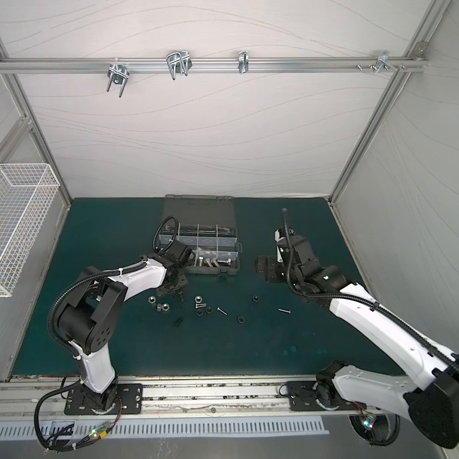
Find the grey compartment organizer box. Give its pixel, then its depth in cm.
(209, 224), 109.9 cm
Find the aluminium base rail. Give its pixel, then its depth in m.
(255, 399), 0.766 m
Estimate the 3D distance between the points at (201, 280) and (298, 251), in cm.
47.8
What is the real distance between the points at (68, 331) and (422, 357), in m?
0.57
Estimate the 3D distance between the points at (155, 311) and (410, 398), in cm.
65.2
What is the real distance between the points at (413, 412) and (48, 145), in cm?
124.3
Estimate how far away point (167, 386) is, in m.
0.78
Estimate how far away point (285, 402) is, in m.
0.75
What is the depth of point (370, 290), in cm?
101.2
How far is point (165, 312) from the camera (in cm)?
90.7
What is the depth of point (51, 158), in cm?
108.6
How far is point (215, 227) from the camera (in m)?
1.09
